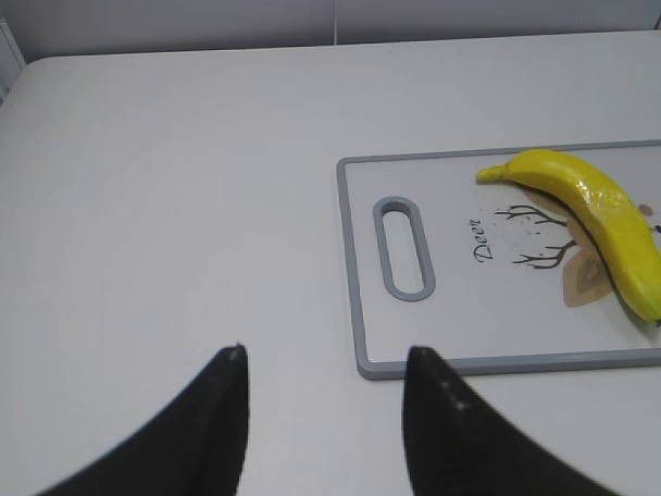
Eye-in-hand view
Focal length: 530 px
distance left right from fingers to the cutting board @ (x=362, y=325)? right by 3.1 cm
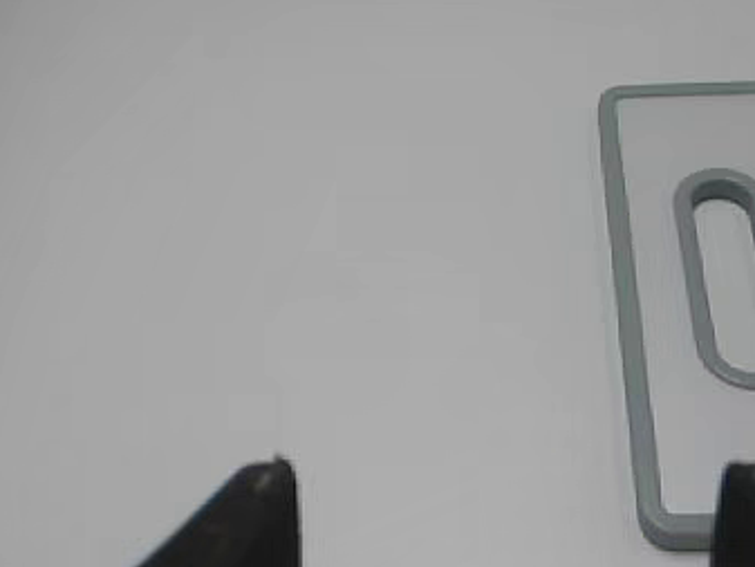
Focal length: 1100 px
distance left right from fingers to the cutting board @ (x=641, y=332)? right by 5.7 cm
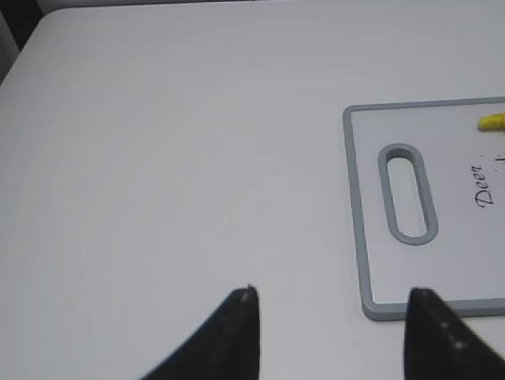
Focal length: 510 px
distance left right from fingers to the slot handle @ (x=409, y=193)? right by 7.1 cm
